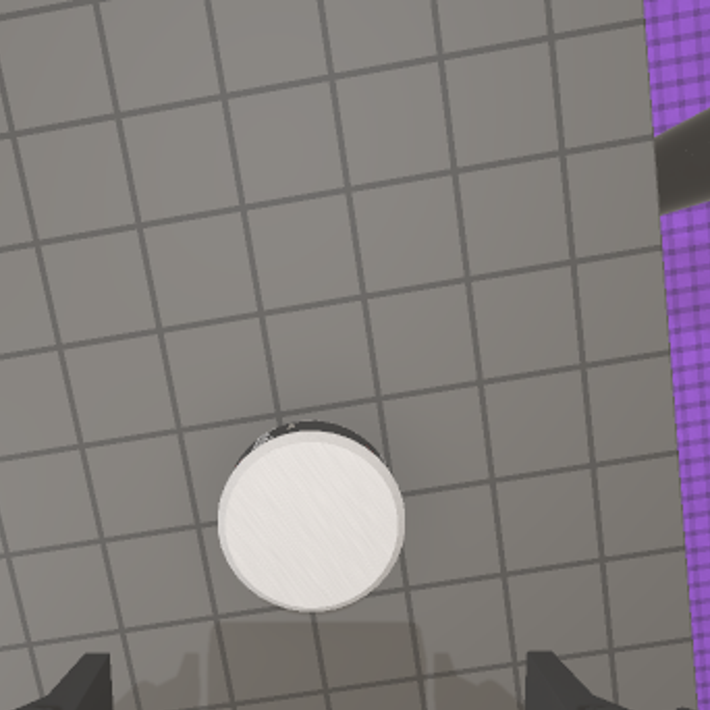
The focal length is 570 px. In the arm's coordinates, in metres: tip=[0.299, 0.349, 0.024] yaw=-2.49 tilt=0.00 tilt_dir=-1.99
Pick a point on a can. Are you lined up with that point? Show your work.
Can: pixel (312, 517)
Going straight down, the gripper lands at: (314, 516)
Offset right in the image ~ -0.001 m
Offset up in the image ~ -0.001 m
Image right, in the arm's axes = (cos(yaw), sin(yaw)) = (cos(-2.49), sin(-2.49)) = (-0.795, -0.606)
Image up, in the arm's axes = (-sin(yaw), cos(yaw)) = (0.606, -0.795)
Move = offset right * image right + offset up * image up = -0.001 * (-0.795, -0.606) + (-0.001) * (0.606, -0.795) = (0.000, 0.001) m
Target = tip + move = (0.299, 0.349) + (0.000, 0.001) = (0.299, 0.350) m
Length of the move = sqrt(0.000**2 + 0.001**2) = 0.001 m
Lined up (within 0.02 m)? 0.001 < 0.02, so yes
